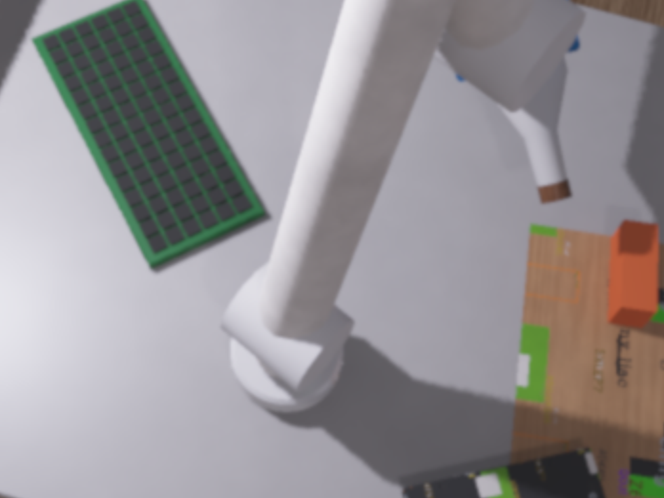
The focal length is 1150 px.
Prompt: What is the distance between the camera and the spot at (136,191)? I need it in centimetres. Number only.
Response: 117.0

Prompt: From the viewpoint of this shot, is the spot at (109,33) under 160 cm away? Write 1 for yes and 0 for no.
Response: 1

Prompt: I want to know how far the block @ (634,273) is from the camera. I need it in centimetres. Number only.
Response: 112.7

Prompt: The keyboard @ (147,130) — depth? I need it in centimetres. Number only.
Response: 119.8

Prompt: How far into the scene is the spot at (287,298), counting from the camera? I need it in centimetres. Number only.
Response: 94.0

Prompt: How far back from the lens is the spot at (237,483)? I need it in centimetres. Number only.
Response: 107.8

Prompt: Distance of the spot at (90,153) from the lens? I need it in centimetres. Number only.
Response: 119.1

